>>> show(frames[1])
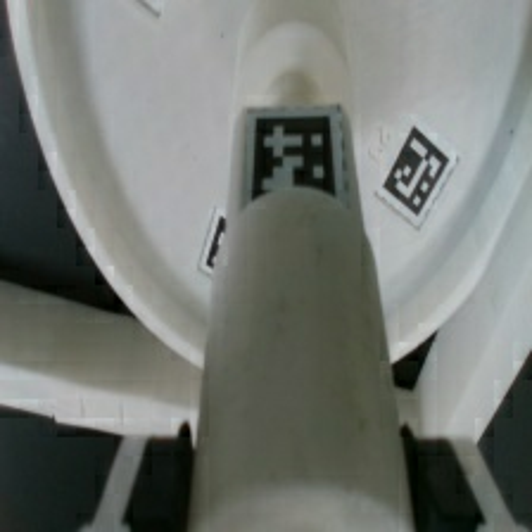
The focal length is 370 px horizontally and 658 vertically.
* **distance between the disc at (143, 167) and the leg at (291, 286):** 11.3 centimeters
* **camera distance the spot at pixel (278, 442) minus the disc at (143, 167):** -10.3 centimeters
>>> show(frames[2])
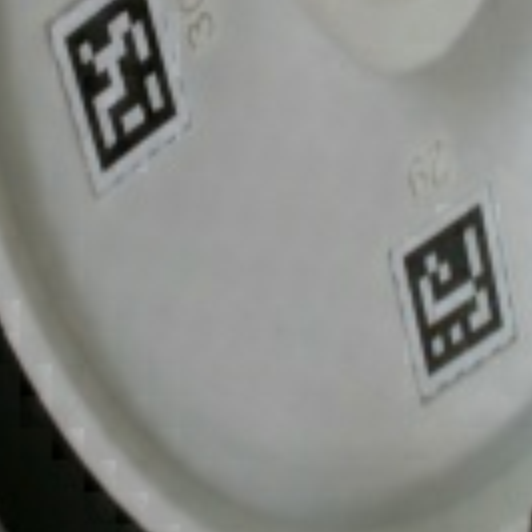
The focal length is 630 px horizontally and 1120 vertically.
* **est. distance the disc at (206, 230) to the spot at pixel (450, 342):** 6.3 centimeters
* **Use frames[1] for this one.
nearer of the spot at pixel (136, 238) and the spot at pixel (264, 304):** the spot at pixel (264, 304)
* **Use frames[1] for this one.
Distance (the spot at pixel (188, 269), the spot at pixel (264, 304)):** 11.8 centimeters
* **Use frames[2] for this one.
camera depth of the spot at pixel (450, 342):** 16.3 centimeters
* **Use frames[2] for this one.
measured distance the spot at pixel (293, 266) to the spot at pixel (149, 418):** 4.2 centimeters
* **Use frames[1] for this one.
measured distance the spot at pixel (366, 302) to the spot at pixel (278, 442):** 2.8 centimeters
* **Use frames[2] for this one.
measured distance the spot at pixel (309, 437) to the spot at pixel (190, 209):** 4.5 centimeters
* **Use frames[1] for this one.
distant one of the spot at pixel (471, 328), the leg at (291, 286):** the spot at pixel (471, 328)
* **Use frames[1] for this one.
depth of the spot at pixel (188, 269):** 18.6 centimeters
